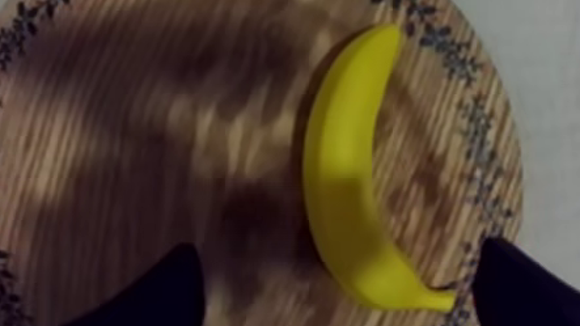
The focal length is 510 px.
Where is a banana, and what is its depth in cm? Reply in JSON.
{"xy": [373, 274], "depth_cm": 25.2}
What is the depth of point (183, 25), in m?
0.275
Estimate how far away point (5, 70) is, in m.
0.252
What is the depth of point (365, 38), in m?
0.276
